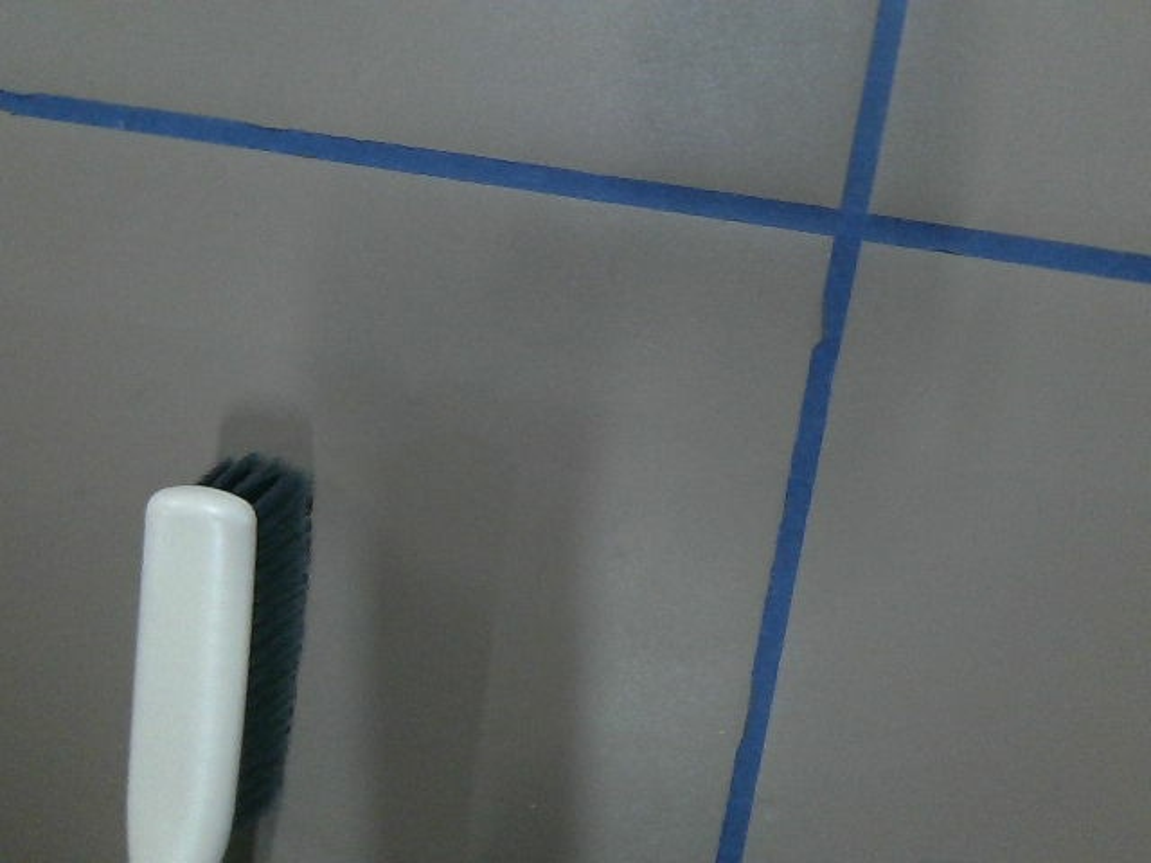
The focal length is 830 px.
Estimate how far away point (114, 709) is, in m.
0.356
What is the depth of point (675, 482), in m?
0.323
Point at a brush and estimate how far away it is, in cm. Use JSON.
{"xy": [225, 538], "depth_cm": 29.0}
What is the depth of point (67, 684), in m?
0.357
